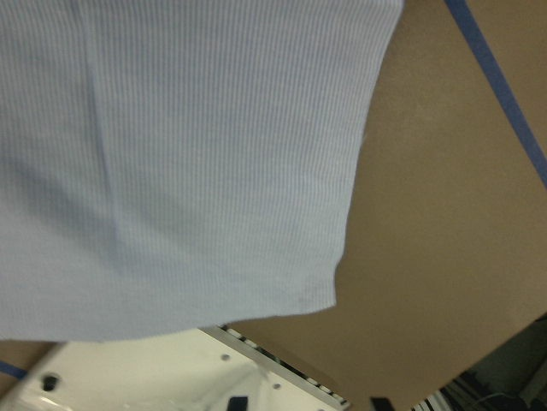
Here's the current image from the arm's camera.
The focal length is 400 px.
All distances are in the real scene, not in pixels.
Compute the norm of the vector from the point at (x=410, y=217) to the point at (x=316, y=208). 77 millimetres
Compute the norm of the vector from the point at (x=269, y=186) to the point at (x=26, y=282). 168 millimetres
Compute the norm of the vector from the point at (x=326, y=276) to the point at (x=270, y=365). 98 millimetres
